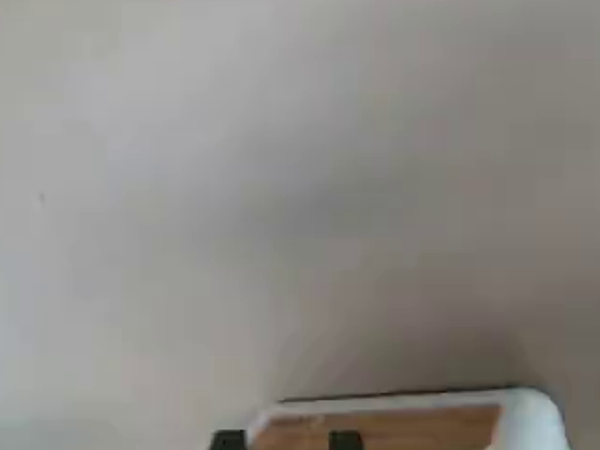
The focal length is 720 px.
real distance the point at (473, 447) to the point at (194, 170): 230 mm.
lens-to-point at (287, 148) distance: 416 mm.
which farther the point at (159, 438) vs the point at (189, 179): The point at (159, 438).
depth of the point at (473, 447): 372 mm.
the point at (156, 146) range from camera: 454 mm.
